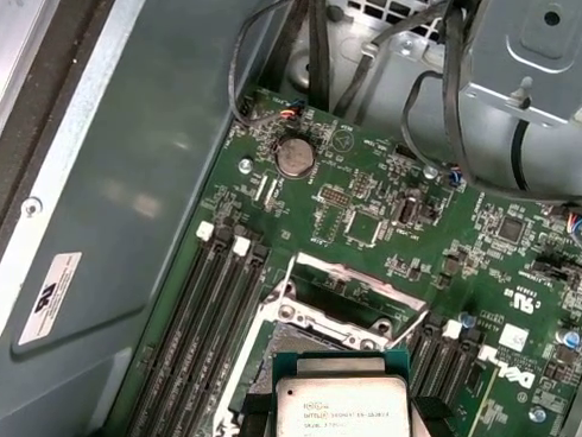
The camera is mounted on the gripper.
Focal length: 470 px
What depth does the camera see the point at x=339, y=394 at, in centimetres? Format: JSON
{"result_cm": 14.2}
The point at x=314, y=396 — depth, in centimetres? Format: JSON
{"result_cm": 14.2}
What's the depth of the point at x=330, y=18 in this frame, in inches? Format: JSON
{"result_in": 10.8}
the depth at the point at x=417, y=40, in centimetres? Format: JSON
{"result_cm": 26.3}
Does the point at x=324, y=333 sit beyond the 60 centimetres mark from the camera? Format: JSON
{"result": false}
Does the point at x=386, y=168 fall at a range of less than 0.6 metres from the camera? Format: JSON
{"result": true}
